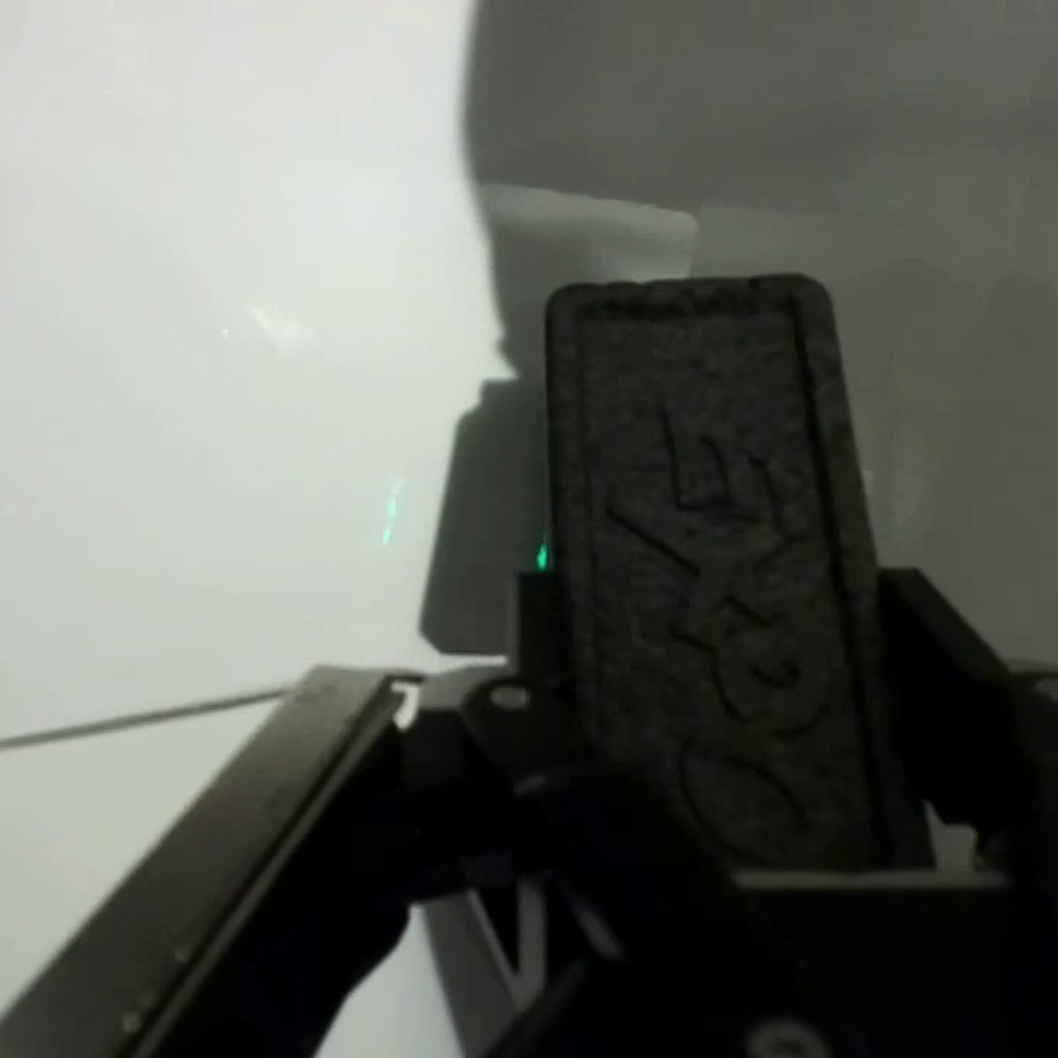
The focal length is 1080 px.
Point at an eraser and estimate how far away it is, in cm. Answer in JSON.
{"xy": [704, 501], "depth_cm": 17.0}
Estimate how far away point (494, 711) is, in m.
0.120
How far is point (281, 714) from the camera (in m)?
0.118
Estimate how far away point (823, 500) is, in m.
0.171
